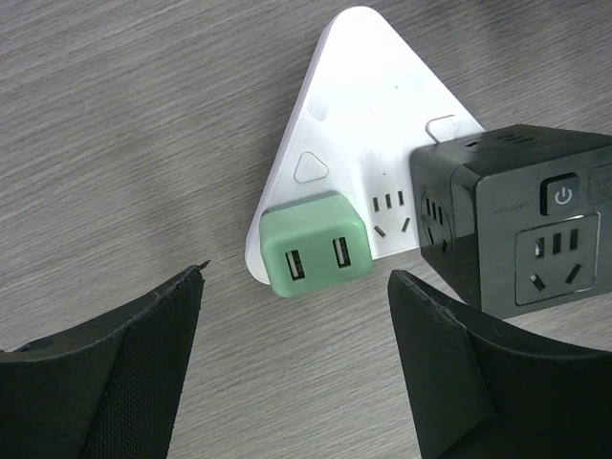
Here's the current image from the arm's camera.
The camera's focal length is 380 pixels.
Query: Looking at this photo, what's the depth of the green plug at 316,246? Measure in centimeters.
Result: 13.8
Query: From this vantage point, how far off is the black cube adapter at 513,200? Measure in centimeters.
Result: 12.5
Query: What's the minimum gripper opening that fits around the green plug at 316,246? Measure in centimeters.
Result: 3.9
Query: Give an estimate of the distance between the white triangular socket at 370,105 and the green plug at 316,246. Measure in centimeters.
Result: 7.3
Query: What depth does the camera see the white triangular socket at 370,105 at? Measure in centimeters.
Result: 16.7
